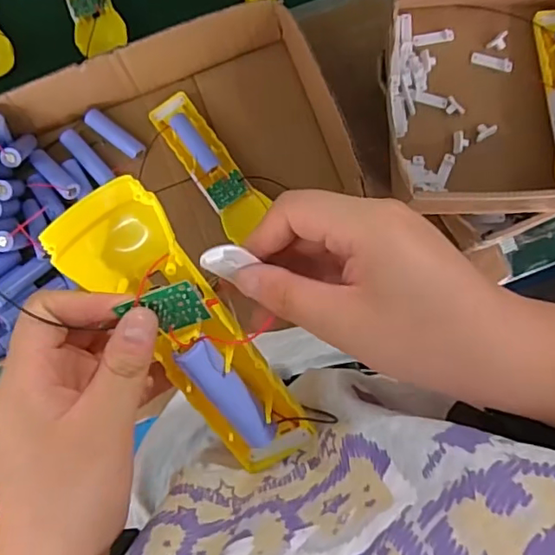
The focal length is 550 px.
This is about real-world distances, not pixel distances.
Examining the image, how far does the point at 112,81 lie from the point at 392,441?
1.425 feet

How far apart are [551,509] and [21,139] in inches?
20.87

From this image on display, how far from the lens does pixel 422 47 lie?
495 millimetres

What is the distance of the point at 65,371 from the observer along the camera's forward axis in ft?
0.74

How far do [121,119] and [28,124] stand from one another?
91mm

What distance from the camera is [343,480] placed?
243mm

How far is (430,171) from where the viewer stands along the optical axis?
0.49 meters

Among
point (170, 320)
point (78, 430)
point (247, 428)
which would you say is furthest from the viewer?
point (247, 428)

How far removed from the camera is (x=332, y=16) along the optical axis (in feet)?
1.86

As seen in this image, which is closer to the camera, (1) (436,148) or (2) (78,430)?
(2) (78,430)

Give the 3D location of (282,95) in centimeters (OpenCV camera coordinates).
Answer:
(0.5, -18.4, 54.3)

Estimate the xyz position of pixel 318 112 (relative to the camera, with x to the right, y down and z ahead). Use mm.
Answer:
(40, -164, 539)

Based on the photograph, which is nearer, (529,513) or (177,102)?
(529,513)

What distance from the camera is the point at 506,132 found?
0.50 m

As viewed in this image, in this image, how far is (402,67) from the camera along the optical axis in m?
0.49

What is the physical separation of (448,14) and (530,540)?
18.53 inches

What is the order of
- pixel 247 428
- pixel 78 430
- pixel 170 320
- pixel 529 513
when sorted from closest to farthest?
pixel 529 513 < pixel 78 430 < pixel 170 320 < pixel 247 428

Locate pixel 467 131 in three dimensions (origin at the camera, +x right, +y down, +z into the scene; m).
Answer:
(0.170, -0.132, 0.494)

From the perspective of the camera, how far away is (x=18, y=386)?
0.21m

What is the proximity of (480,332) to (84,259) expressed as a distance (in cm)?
16.2

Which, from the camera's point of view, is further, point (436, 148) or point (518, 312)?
point (436, 148)

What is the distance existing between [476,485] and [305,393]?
0.414ft

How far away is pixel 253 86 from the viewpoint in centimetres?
54.4
